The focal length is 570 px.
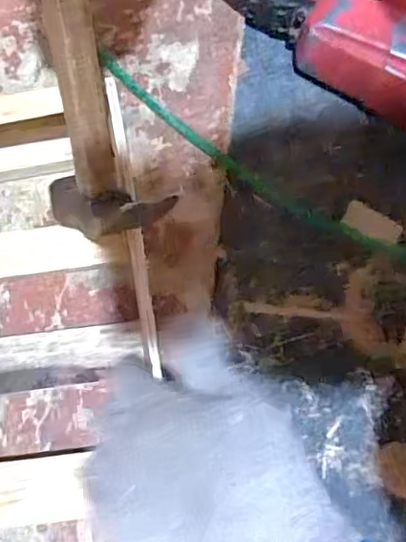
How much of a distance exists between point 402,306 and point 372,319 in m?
0.026

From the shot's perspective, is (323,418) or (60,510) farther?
(323,418)

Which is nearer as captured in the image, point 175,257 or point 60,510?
point 60,510

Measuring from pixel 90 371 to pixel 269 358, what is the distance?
0.452 feet

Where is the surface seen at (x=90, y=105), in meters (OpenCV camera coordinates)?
(-0.066, -0.096, 0.319)

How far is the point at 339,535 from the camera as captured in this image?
0.871ft

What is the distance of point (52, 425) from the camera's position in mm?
397

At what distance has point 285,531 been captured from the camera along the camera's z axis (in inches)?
10.28

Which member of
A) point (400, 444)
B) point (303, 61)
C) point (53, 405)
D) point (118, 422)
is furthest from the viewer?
point (303, 61)

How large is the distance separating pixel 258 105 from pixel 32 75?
0.198 meters

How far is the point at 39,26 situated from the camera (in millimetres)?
493

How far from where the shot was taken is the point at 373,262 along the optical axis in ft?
1.557

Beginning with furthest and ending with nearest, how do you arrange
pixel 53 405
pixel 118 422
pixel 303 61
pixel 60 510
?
pixel 303 61 → pixel 53 405 → pixel 60 510 → pixel 118 422

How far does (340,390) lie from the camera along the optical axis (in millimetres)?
447

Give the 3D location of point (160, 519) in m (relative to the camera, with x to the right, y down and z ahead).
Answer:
(-0.022, 0.117, 0.279)

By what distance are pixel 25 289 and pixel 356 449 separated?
26.8 centimetres

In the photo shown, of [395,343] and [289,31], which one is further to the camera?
[289,31]

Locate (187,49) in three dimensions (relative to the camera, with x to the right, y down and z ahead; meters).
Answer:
(-0.015, -0.197, 0.497)

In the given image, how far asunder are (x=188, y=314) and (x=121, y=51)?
24.0 centimetres

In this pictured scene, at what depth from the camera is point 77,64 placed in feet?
1.014

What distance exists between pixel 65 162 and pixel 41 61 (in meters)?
0.112

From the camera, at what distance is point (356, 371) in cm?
45.4

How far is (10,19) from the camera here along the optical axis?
0.490m
